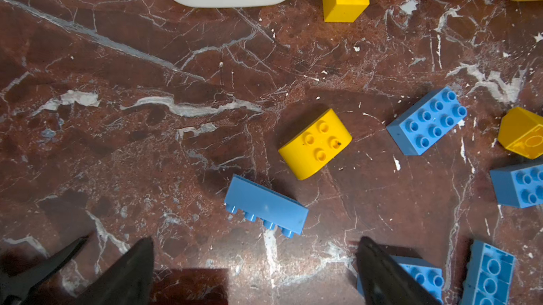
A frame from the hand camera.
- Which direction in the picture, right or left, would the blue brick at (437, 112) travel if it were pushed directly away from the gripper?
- Right.
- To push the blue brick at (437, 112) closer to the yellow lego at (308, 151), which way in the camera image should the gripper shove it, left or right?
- Left.
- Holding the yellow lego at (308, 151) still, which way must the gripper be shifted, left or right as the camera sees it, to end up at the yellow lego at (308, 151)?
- Right.
